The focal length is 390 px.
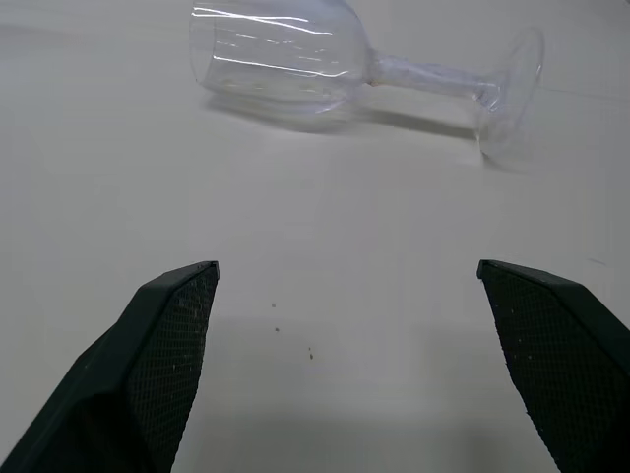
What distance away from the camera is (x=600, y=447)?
61 mm

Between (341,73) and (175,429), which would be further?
(341,73)

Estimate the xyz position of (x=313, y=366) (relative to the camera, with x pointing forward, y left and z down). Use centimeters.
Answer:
(13.8, -0.2, 4.6)

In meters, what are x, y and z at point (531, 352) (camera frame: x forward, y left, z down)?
(0.080, -0.046, 0.024)

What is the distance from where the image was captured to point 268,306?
0.502ft

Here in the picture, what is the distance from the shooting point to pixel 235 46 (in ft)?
0.70

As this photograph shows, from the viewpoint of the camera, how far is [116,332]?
6.5 centimetres

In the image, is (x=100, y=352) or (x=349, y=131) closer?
(x=100, y=352)

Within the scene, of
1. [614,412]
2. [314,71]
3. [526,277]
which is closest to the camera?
[614,412]

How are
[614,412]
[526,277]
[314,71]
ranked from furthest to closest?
[314,71] > [526,277] > [614,412]

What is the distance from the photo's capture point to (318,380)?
5.26 inches

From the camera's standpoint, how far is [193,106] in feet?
0.82

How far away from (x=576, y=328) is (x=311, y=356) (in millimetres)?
91

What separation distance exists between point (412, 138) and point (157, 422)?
0.22 meters

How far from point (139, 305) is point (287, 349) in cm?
7.9

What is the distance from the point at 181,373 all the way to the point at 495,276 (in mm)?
76

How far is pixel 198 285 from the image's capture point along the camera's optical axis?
3.46 inches

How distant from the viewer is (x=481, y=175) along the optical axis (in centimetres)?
22.7

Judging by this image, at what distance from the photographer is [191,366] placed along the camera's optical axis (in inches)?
3.22

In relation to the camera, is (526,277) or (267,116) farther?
(267,116)

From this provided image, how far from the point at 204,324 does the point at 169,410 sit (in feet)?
0.08

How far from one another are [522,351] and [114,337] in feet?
0.27

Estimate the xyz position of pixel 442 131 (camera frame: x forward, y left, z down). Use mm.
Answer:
(248, -86, -67)
